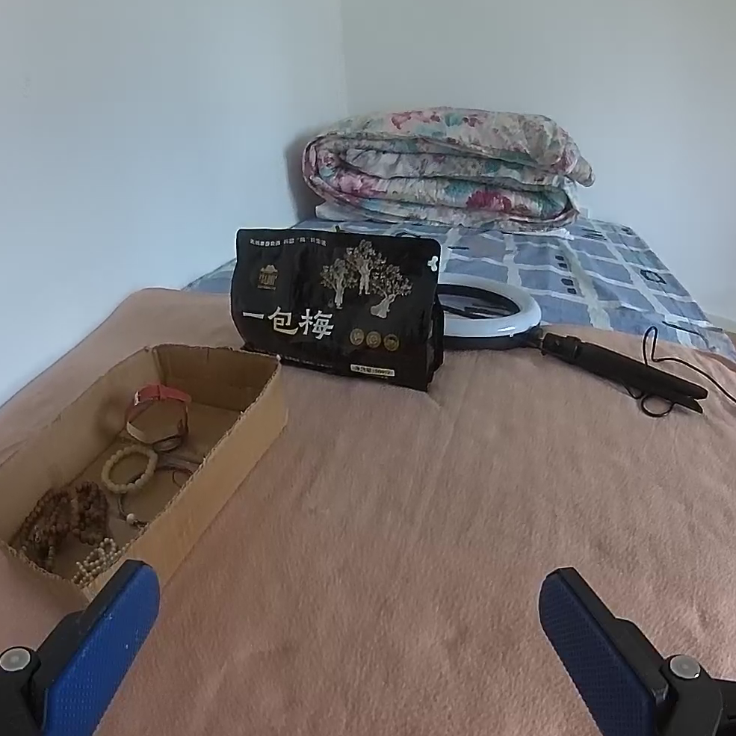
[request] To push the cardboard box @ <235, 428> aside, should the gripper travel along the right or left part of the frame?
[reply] left
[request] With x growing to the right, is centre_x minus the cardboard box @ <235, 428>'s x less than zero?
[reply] no
